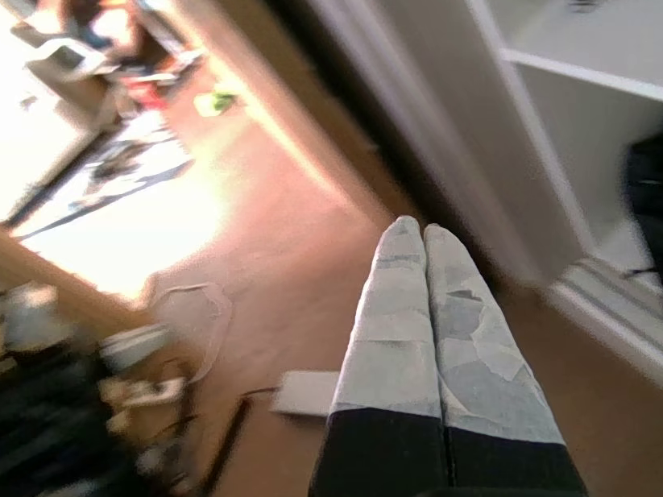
Q: Find the distance between the spot at pixel x=292, y=245 and the camera.
Options: 0.4 m | 1.6 m | 0.8 m
A: 1.6 m
Q: So how far away from us is the spot at pixel x=504, y=22 in this picture?
Options: 0.6 m | 0.9 m
A: 0.6 m
Q: Which of the spot at pixel x=219, y=230 and the spot at pixel x=37, y=383 is at the front, depth-wise?
Options: the spot at pixel x=219, y=230 | the spot at pixel x=37, y=383
A: the spot at pixel x=37, y=383
Q: In terms of distance from the camera, does the spot at pixel x=122, y=221 exceed the spot at pixel x=617, y=397?
Options: No | Yes
A: Yes
Q: What depth does the camera see the spot at pixel x=228, y=151 at?
Options: 4.2 m | 1.3 m | 2.3 m
A: 2.3 m
Q: What distance separates the spot at pixel x=37, y=383 from the spot at pixel x=122, y=221?
Options: 2.2 m | 4.7 m
A: 2.2 m
Q: Between the spot at pixel x=219, y=230 and the spot at pixel x=504, y=22, what's the distance?
Options: 1.5 m | 0.9 m
A: 1.5 m
